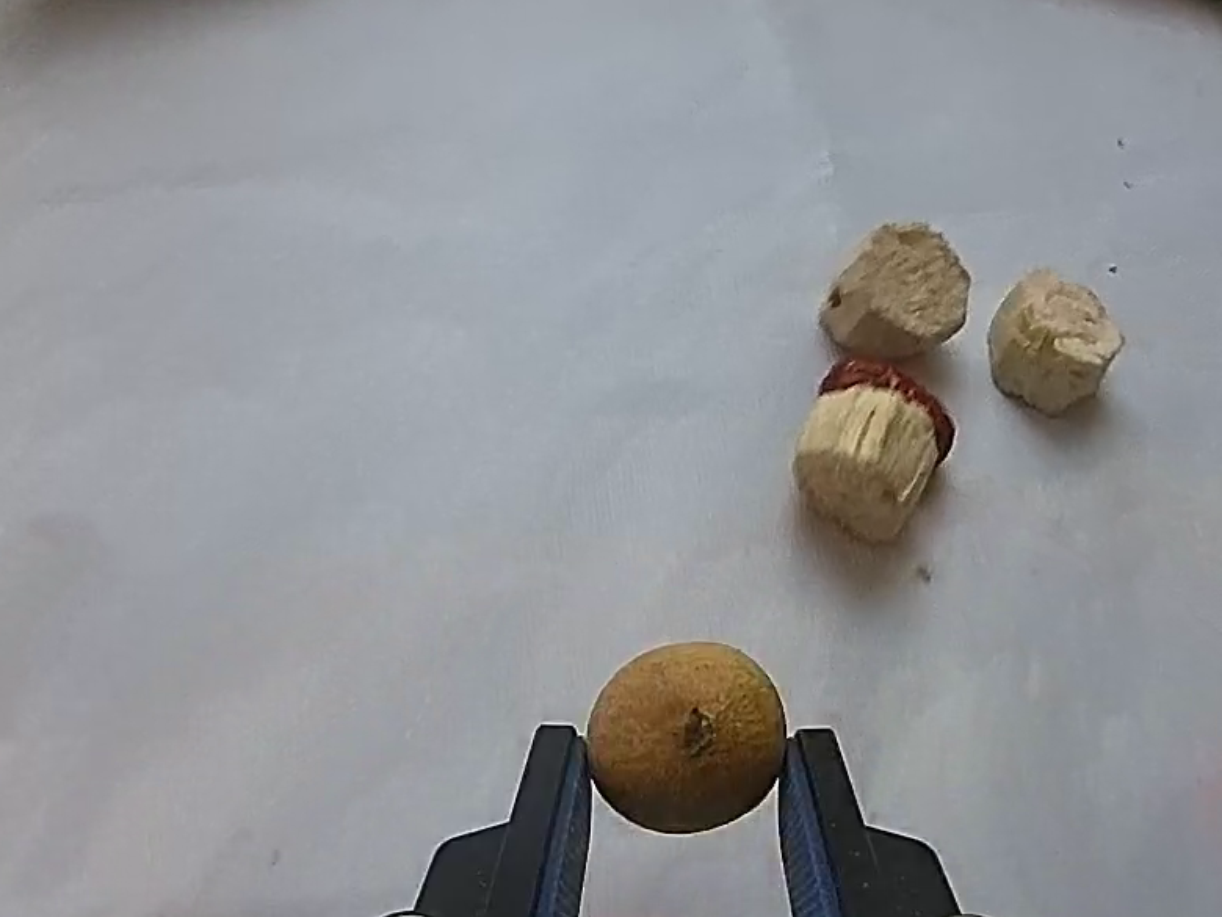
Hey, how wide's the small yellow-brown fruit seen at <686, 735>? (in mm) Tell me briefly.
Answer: About 25 mm, judging by the image.
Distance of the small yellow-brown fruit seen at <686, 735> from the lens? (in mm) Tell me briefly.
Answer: I'd say 115 mm.
